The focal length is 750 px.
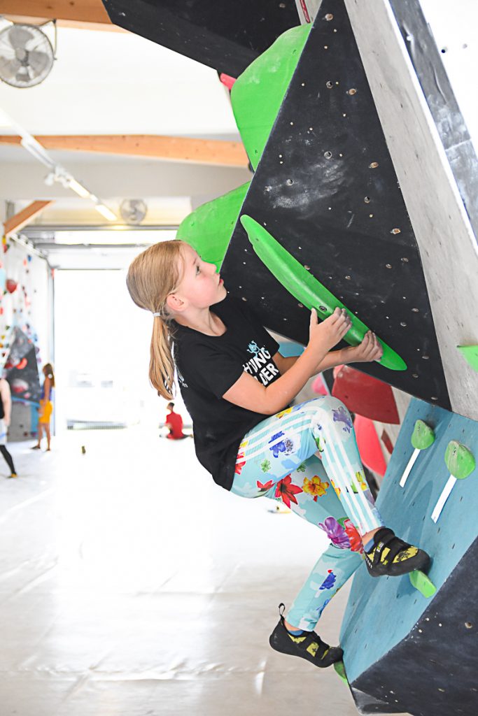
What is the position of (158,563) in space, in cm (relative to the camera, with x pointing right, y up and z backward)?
(-43, -111, -405)

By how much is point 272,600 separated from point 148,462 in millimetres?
5389

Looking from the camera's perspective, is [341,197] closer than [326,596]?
Yes

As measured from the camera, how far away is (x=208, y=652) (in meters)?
2.83

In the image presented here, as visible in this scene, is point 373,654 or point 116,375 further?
point 116,375

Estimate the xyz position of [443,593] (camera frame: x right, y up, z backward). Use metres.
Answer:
(0.34, -0.39, -1.23)

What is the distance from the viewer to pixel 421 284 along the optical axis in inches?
54.1

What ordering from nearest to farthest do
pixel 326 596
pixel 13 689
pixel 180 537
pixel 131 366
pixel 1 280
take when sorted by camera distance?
pixel 326 596
pixel 13 689
pixel 180 537
pixel 1 280
pixel 131 366

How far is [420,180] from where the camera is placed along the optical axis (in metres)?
1.12

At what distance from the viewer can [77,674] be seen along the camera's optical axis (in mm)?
2635

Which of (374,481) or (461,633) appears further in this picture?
(374,481)

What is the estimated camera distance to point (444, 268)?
1220 millimetres

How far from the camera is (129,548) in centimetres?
437

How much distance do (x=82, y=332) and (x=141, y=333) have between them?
3.55 ft

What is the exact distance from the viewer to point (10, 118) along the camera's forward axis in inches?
254

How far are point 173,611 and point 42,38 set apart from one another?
325 centimetres

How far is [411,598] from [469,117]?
34.0 inches

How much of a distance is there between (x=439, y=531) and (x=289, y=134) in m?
0.77

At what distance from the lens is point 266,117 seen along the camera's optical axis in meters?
1.28

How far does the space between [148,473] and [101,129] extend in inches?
134

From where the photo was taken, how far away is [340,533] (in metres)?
1.83

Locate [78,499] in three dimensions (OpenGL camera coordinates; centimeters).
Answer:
(-129, -114, -602)

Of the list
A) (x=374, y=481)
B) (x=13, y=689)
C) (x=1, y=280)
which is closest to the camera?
(x=13, y=689)
